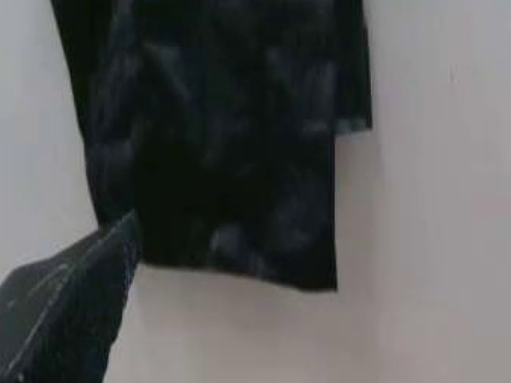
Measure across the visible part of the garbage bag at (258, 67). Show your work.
Real size ≈ 33.1 cm
Endpoints: (72, 78), (366, 61)
Size in pixels = sqrt((366 - 72)^2 + (78 - 61)^2) = 294 px
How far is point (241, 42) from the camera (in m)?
0.495
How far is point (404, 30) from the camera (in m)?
0.520
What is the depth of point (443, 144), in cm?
53.8
